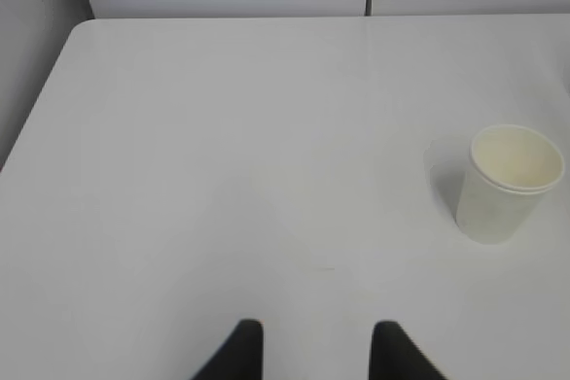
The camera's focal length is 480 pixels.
Operator: fingers to the cup how far
(in cm) Roughly is fine.
Robot: about 35 centimetres
